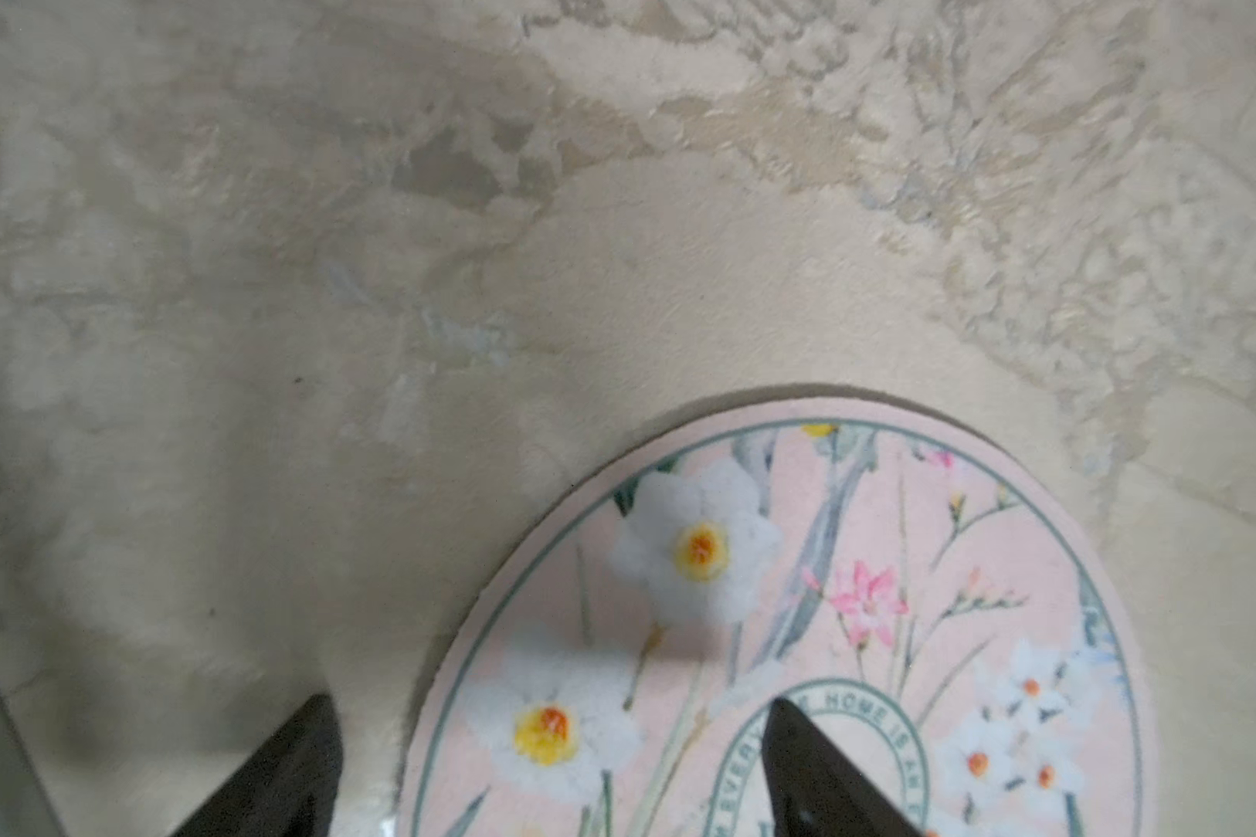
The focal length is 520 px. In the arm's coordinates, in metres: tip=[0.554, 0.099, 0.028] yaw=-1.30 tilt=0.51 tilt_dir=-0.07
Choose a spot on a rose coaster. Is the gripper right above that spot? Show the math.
Rose coaster: pixel (823, 554)
Going straight down, the gripper lands at: (574, 723)
Gap right in the image ≈ 0.052 m
Gap up in the image ≈ 0.028 m
Image right, in the arm's axes = (cos(yaw), sin(yaw)) = (cos(-1.30), sin(-1.30)) = (0.267, -0.964)
Image up, in the arm's axes = (-sin(yaw), cos(yaw)) = (0.964, 0.267)
Move = gap right × image right + gap up × image up = 0.052 × (0.267, -0.964) + 0.028 × (0.964, 0.267) = (0.041, -0.043) m
Target = tip + move = (0.554, 0.099) + (0.041, -0.043) = (0.595, 0.056) m
Length of the move = √(0.041² + (-0.043)²) = 0.059 m
Lined up (within 0.02 m)? 0.059 ≥ 0.02, so no
